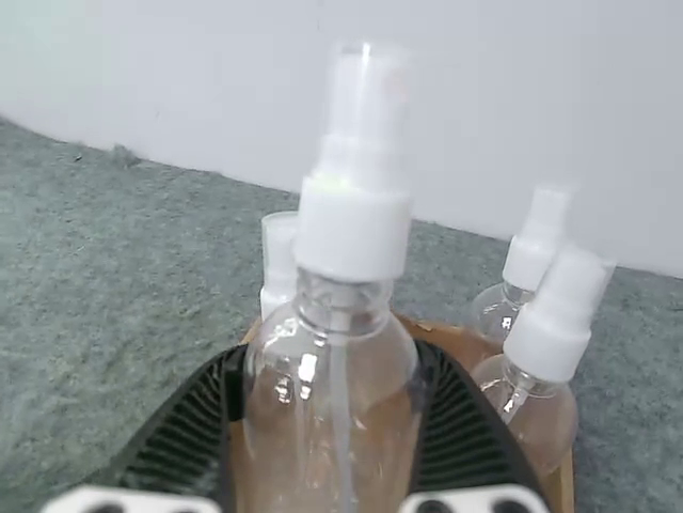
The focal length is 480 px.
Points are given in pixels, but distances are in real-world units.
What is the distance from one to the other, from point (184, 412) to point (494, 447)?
5.9 centimetres

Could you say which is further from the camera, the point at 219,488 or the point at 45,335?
the point at 45,335

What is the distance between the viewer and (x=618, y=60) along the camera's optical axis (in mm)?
343

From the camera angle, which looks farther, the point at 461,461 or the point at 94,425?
the point at 94,425

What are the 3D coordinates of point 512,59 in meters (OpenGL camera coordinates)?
(0.123, 0.149, -0.365)

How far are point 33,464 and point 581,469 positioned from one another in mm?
269

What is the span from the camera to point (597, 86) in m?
0.35

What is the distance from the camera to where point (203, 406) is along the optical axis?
97mm

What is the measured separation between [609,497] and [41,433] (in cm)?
28.4

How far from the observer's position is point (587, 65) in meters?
0.35

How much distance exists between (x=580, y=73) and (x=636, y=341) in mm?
195

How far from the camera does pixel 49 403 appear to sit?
0.855 feet

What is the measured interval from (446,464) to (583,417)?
0.706 ft

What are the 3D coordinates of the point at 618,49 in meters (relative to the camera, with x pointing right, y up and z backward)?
(0.189, 0.146, -0.340)

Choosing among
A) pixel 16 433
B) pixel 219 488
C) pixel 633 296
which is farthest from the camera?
pixel 633 296

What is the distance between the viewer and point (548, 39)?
0.35 metres

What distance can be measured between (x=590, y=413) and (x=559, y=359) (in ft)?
0.47

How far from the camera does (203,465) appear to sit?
0.275 ft

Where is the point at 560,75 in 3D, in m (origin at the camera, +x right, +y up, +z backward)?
(0.157, 0.135, -0.360)

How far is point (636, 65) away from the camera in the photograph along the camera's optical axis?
34.1cm

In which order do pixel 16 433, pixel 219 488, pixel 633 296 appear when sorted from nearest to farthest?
pixel 219 488
pixel 16 433
pixel 633 296

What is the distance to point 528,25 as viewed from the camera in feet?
1.15

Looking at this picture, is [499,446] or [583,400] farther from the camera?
[583,400]
